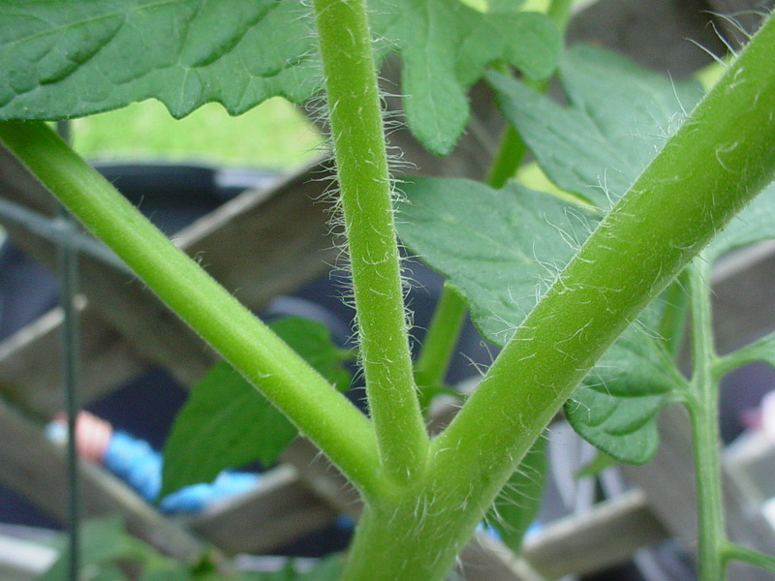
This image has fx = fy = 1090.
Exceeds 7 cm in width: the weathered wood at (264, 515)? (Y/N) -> N
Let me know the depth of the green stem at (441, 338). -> 33.9 cm
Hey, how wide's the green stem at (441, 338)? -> 1.0 cm
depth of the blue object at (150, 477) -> 54.8 cm
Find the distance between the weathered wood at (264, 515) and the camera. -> 53.5 cm
